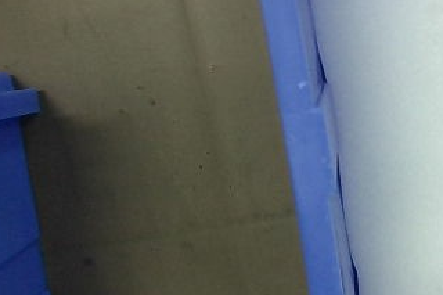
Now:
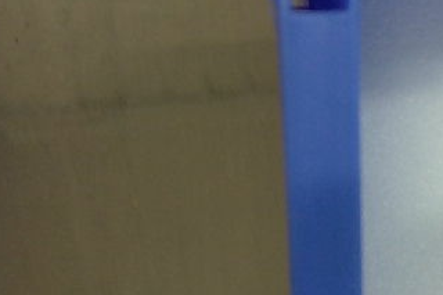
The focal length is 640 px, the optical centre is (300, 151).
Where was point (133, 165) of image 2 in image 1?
out of view
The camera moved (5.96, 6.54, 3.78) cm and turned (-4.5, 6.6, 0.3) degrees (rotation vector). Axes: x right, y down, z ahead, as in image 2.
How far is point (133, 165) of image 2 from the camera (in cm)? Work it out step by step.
In image 1: out of view, so can't triangulate
Depth ≈ 32.2 cm
